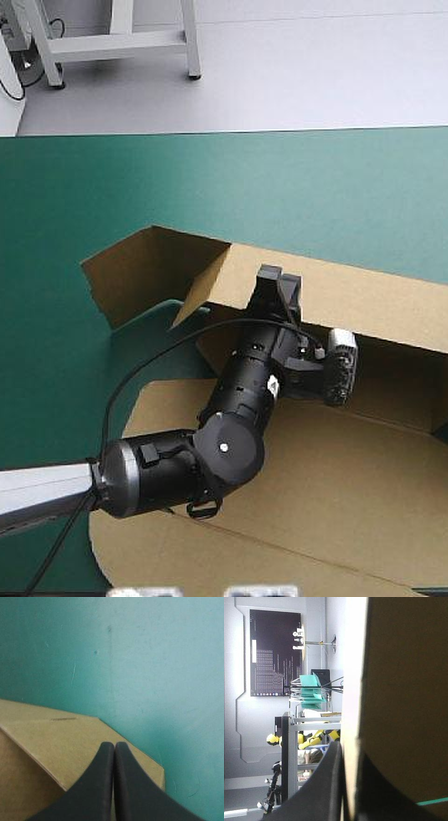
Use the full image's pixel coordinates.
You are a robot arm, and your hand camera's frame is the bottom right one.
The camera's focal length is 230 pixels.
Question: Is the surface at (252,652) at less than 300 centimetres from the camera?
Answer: No

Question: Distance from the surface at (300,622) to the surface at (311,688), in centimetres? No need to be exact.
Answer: 236 centimetres

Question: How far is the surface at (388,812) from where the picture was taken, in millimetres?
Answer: 62 millimetres

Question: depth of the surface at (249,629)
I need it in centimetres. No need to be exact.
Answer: 578 centimetres

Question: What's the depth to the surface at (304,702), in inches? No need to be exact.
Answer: 181 inches

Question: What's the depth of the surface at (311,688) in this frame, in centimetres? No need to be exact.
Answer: 471 centimetres

